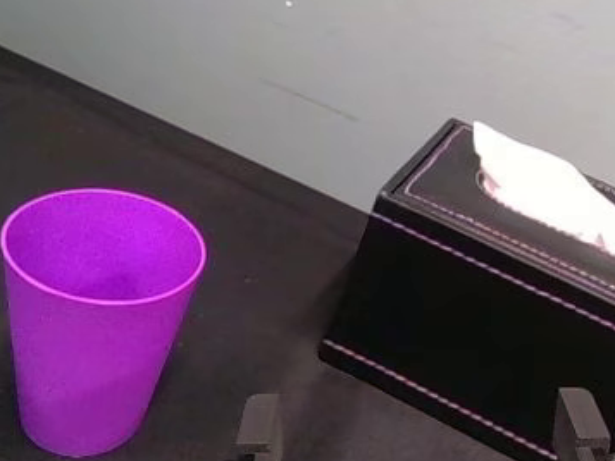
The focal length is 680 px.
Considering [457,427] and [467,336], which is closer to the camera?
[467,336]

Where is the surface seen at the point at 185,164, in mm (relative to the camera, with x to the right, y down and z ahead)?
(-78, -43, 449)

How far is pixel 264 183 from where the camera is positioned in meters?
0.454

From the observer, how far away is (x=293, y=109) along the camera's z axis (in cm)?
73.5

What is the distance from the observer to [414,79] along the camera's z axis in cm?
66.6

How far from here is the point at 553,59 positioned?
1.974ft

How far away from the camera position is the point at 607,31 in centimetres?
57.3

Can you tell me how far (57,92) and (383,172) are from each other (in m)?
0.349

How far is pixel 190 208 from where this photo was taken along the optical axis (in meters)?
0.407

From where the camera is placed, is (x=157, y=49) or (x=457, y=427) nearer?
(x=457, y=427)

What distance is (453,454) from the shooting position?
300 millimetres

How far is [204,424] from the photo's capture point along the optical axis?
0.283 metres

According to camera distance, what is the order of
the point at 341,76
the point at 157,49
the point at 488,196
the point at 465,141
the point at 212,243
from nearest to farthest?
the point at 488,196 < the point at 465,141 < the point at 212,243 < the point at 341,76 < the point at 157,49

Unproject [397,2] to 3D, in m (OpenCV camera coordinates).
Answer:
(0.087, -0.222, 0.643)

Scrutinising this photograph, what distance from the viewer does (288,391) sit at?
30.8cm

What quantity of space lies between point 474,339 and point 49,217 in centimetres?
17.4

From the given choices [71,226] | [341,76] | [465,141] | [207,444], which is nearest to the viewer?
[71,226]

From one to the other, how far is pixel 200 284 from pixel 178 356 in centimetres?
5.3

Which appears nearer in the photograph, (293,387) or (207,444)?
(207,444)

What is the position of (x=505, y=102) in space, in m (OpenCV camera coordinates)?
(0.192, -0.124, 0.636)

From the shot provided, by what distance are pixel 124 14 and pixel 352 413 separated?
0.616 m

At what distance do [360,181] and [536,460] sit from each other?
18.28 inches

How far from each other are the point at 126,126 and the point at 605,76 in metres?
0.417
